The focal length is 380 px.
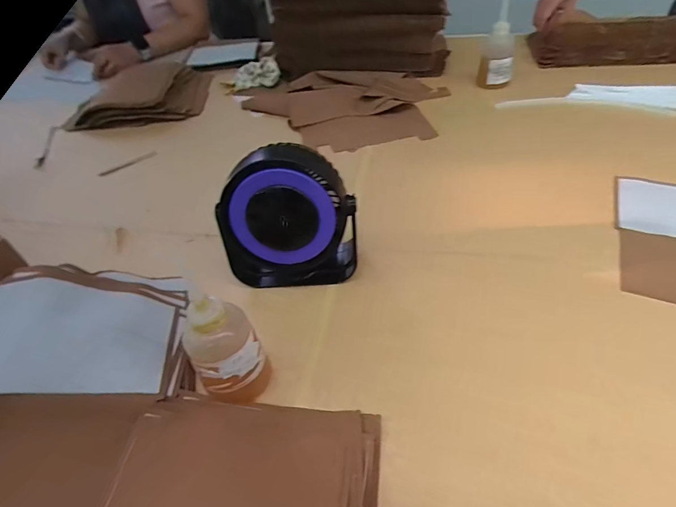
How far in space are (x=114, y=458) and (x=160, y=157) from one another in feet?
2.072

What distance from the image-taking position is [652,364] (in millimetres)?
376

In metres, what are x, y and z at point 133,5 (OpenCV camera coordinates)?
(-0.581, -0.704, 1.088)

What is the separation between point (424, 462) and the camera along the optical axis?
33.1cm

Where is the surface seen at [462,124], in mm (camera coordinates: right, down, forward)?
(229, -236, 704)

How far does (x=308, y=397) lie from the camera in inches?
14.15

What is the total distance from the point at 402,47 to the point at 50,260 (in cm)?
76.5

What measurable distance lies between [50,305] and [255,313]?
193 mm

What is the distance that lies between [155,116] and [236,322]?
0.675 meters

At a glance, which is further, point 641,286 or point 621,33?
point 621,33

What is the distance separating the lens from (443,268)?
48.2 cm

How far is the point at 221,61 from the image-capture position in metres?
1.037

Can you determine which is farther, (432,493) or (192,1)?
(192,1)

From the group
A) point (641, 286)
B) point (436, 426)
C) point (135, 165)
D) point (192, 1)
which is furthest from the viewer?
point (192, 1)

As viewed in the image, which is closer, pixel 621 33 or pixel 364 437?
pixel 364 437

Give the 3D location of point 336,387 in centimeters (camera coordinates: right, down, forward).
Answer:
(-0.2, 13.0, 37.3)

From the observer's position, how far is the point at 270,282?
1.552 feet

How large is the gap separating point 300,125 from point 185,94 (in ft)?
1.094

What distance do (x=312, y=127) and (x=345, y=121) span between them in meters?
0.065

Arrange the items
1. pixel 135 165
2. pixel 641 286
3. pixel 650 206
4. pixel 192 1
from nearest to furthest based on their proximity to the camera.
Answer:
pixel 641 286
pixel 650 206
pixel 135 165
pixel 192 1

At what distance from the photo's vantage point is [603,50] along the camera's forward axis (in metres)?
0.817

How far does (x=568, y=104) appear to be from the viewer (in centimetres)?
69.6

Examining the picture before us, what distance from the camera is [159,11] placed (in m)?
1.136
